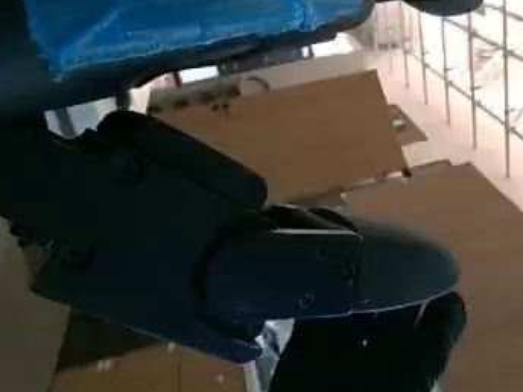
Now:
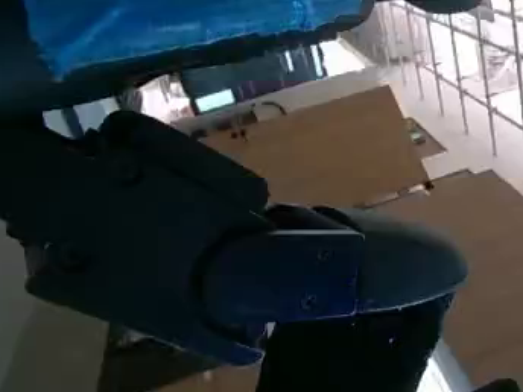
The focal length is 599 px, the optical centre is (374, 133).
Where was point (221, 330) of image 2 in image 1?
on the gripper
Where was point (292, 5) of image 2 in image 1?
on the gripper
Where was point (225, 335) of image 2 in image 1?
on the gripper
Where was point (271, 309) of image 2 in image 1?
on the gripper
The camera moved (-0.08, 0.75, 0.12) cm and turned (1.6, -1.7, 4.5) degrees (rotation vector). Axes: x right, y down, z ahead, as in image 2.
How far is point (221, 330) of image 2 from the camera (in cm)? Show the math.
In image 1: it moves with the camera, so can't triangulate
Estimated depth ~ 7.9 cm
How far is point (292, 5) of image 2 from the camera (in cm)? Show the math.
In image 1: it moves with the camera, so can't triangulate
Estimated depth ~ 6.8 cm
